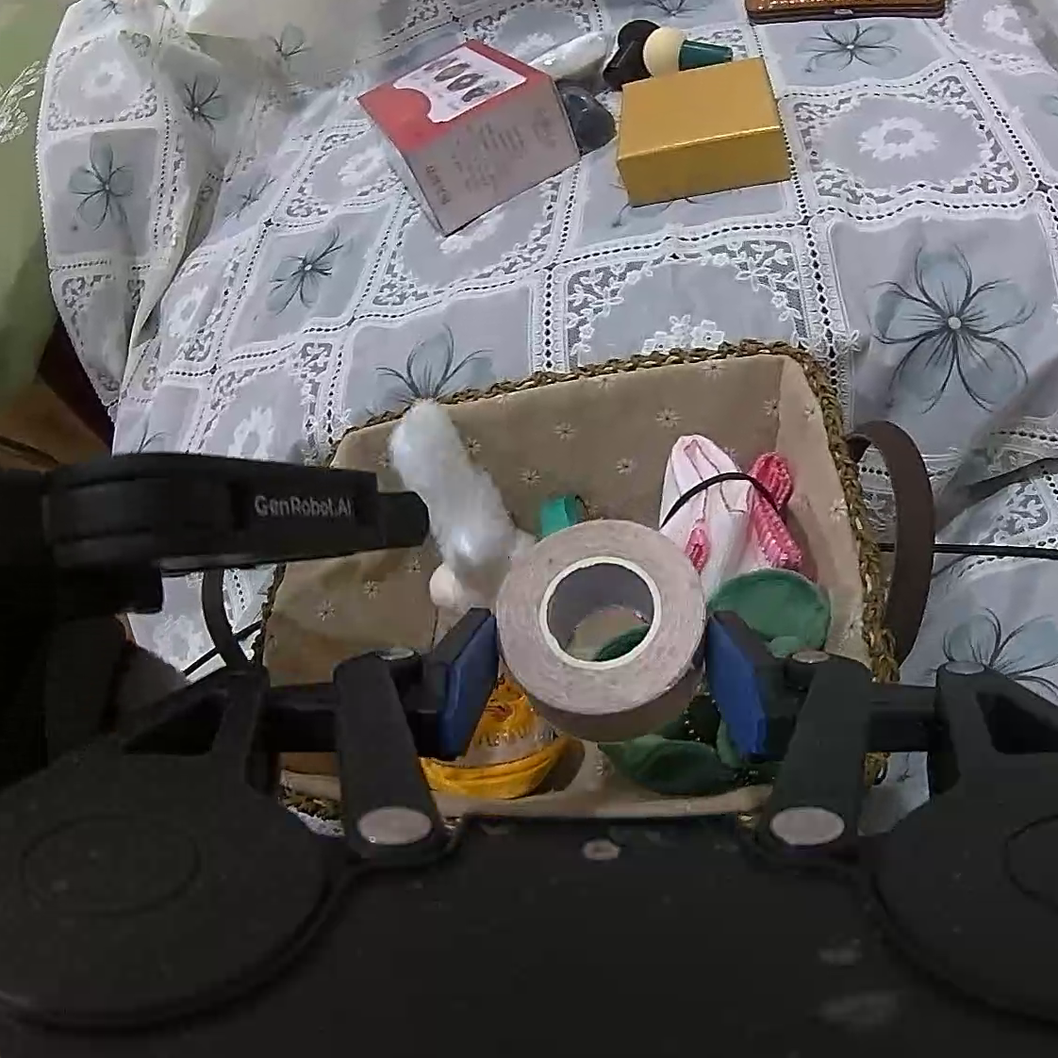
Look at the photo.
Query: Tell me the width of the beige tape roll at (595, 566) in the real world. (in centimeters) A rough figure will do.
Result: Something like 4 centimeters.
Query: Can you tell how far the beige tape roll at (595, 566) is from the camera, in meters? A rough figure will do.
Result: I'd say 0.15 meters.
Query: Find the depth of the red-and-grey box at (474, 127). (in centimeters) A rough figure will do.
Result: About 36 centimeters from the camera.
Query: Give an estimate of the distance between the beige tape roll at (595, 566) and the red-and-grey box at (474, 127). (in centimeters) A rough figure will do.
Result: ~30 centimeters
